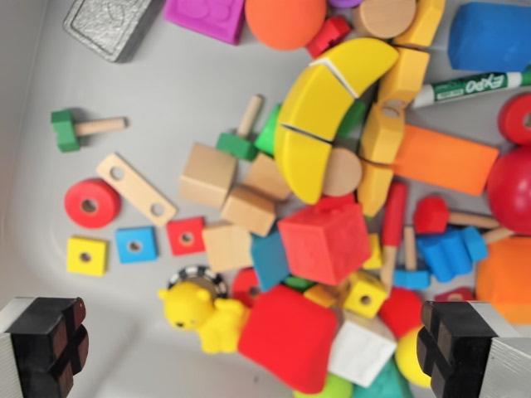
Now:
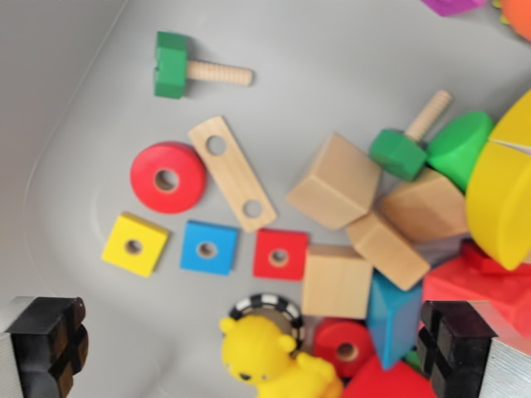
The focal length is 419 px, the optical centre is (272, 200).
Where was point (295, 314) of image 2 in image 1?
[212, 275]
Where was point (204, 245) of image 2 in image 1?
[132, 244]
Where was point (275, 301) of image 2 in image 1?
[195, 270]
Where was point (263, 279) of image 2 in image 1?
[181, 257]
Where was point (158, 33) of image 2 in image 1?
[51, 113]
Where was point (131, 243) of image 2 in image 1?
[83, 255]
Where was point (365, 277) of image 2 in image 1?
[245, 235]
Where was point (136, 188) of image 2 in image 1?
[71, 216]
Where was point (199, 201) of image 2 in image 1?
[119, 214]
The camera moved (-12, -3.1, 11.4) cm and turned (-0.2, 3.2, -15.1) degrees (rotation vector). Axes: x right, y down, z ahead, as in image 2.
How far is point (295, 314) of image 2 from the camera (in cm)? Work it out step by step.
In image 1: (212, 275)
Lens distortion: small
With the camera's turn undone = (212, 275) rotated by (0.2, -3.2, 15.1) degrees = (171, 253)
Parallax in x = 171 - 295 = -124 px
Pixels from centre = 171 - 272 = -101 px
Depth = (focal length · move right - pixels from centre · move ahead) / parallax = (419 · (-12) - (-101) · 11.4) / (-124) = (-5028 - (-1151.4)) / (-124) = -3876.6 / (-124) = 31.3 cm
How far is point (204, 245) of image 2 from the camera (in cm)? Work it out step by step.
In image 1: (132, 244)
Lens distortion: small
With the camera's turn undone = (132, 244) rotated by (0.2, -3.2, 15.1) degrees = (99, 202)
Parallax in x = 99 - 204 = -105 px
Pixels from centre = 99 - 272 = -173 px
Depth = (focal length · move right - pixels from centre · move ahead) / parallax = (419 · (-12) - (-173) · 11.4) / (-105) = (-5028 - (-1972.2)) / (-105) = -3055.8 / (-105) = 29.1 cm
